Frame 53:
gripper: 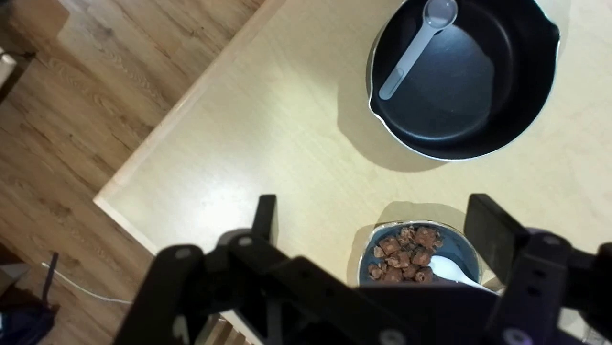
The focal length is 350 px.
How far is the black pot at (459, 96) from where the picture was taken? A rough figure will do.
~48 cm
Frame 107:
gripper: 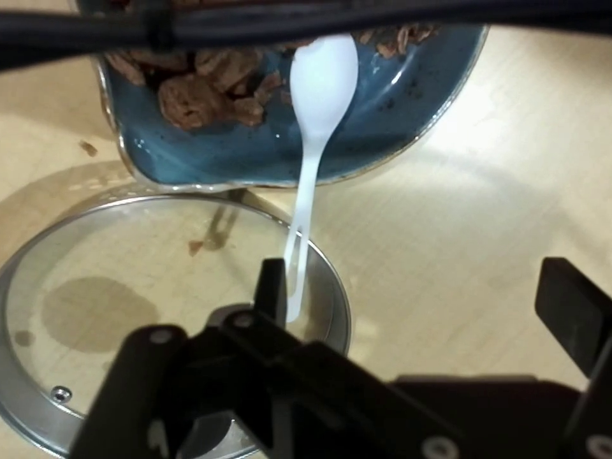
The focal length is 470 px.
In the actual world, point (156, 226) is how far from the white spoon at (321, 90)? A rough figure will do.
~12 cm
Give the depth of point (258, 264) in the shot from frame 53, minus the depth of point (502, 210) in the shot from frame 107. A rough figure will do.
-21 cm
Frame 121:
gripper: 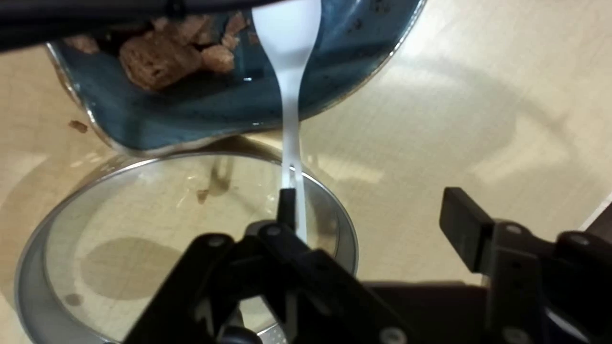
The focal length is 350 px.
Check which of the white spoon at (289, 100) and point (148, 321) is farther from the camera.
The white spoon at (289, 100)
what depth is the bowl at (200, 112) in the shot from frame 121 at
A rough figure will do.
~17 cm
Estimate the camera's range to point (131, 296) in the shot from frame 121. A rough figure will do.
~25 cm
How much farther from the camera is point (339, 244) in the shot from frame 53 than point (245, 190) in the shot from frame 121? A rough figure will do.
33 cm
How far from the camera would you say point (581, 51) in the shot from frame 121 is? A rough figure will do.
~26 cm
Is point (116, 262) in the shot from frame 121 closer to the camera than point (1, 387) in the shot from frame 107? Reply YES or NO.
YES
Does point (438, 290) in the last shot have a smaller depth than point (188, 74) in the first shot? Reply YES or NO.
YES
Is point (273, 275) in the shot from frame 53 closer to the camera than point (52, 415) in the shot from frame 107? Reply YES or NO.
YES
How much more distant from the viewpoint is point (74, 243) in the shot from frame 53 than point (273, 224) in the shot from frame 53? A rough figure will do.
~142 cm
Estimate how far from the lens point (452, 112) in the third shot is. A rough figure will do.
~25 cm
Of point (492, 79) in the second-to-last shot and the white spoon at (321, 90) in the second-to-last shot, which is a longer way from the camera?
Point (492, 79) in the second-to-last shot
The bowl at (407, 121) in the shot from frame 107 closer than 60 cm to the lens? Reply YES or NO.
YES
